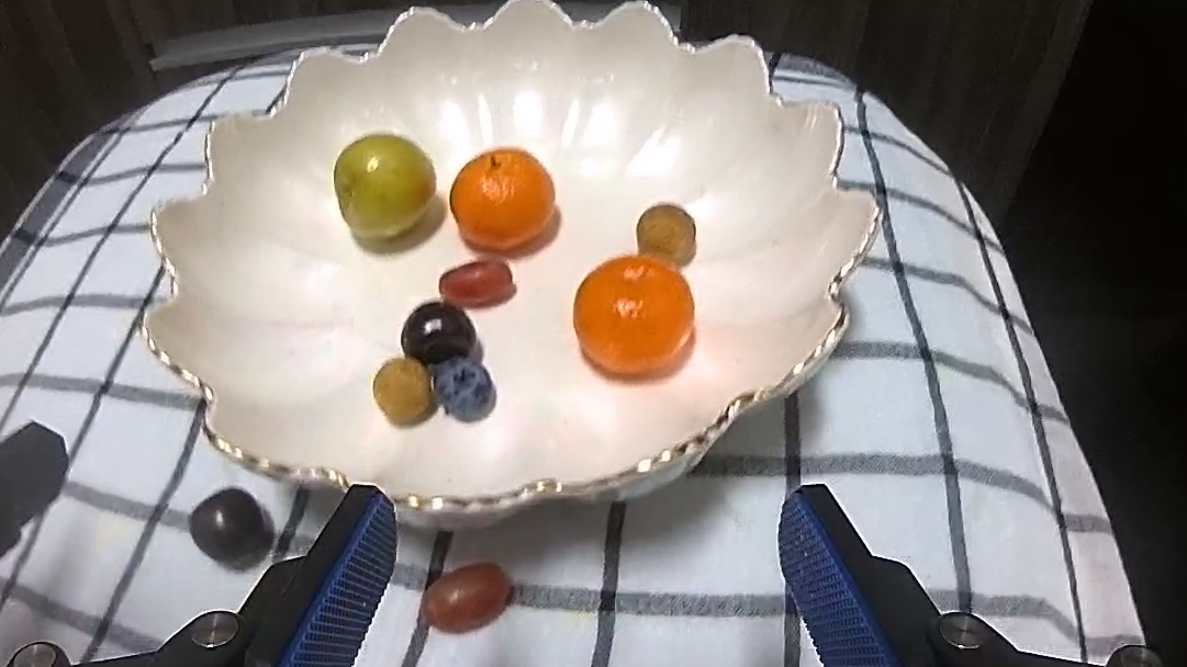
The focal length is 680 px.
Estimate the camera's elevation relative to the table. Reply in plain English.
The camera is 21.8 centimeters above the table.
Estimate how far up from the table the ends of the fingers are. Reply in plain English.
The tool tip's height over the table is 9.6 centimeters.
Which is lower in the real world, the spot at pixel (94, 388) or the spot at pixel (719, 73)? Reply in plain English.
Of the spot at pixel (94, 388) and the spot at pixel (719, 73), the spot at pixel (94, 388) is lower.
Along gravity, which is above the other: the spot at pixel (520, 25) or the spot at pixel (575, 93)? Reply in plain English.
The one that's higher is the spot at pixel (520, 25).
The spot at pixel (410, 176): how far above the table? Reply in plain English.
Relative to the table, the height of the spot at pixel (410, 176) is 4.1 centimeters.
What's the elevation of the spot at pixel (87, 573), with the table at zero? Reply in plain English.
Measured up from the table, the spot at pixel (87, 573) is at 0.0 centimeters.
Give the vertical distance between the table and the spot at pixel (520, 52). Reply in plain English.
Measured up from the table, the spot at pixel (520, 52) is at 4.5 centimeters.
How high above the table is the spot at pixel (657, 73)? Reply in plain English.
Measured up from the table, the spot at pixel (657, 73) is at 4.5 centimeters.
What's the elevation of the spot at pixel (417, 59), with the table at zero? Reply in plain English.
Measured up from the table, the spot at pixel (417, 59) is at 4.9 centimeters.
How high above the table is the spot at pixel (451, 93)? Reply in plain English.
The spot at pixel (451, 93) is 3.1 centimeters above the table.
